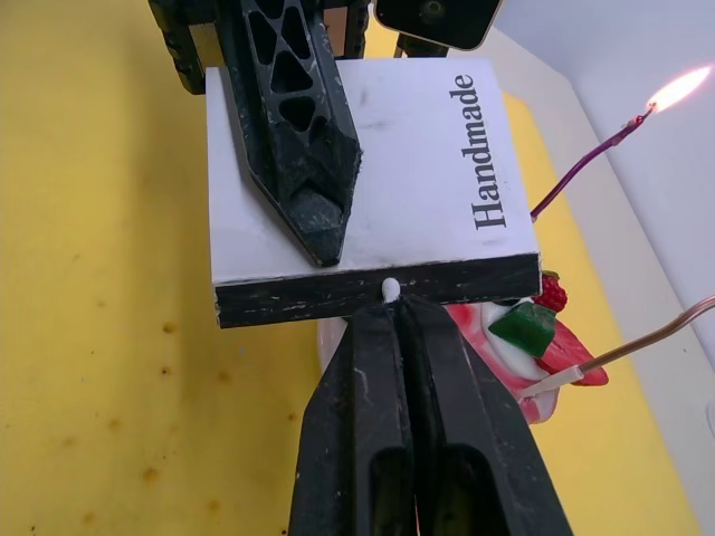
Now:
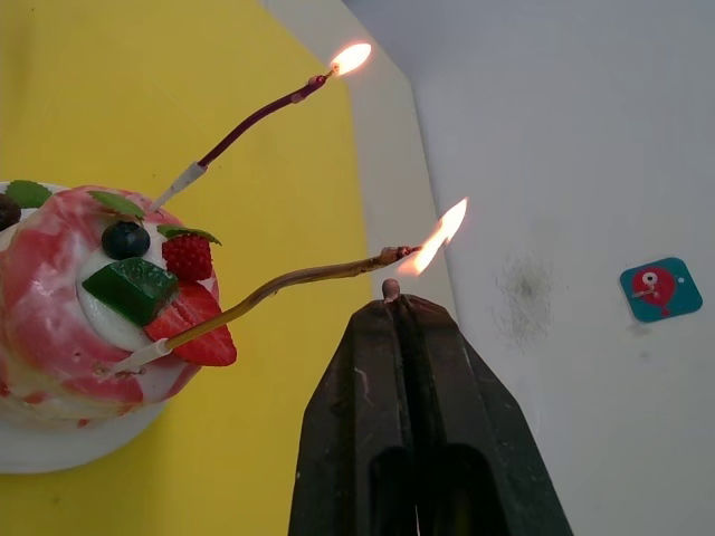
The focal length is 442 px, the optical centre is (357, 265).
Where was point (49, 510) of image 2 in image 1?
hidden
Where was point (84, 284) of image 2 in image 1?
[490, 328]
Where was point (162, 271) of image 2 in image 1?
[543, 310]
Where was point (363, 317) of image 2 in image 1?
on the gripper
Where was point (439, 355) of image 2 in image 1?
on the gripper
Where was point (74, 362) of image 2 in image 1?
hidden
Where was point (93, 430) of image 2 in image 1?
hidden
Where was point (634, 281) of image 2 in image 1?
out of view
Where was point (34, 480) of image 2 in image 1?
hidden
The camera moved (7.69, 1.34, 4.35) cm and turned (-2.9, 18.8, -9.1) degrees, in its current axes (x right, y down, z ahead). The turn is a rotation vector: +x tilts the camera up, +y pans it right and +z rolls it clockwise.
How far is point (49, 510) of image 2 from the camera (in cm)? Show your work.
Match in image 1: hidden, so can't triangulate
Depth by eye ≈ 17.4 cm
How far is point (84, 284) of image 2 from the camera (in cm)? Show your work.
Match in image 1: (490, 328)
Lens distortion: small
With the camera's turn undone = (490, 328) rotated by (2.9, -18.8, 9.1) degrees = (332, 311)
Parallax in x = 332 - 84 = 248 px
Pixels from centre = 332 - 357 = -25 px
Depth = (focal length · move right - pixels from centre · move ahead) / parallax = (442 · 7.69 - (-25) · 4.35) / 248 = (3398.98 - (-108.75)) / 248 = 3507.73 / 248 = 14.1 cm
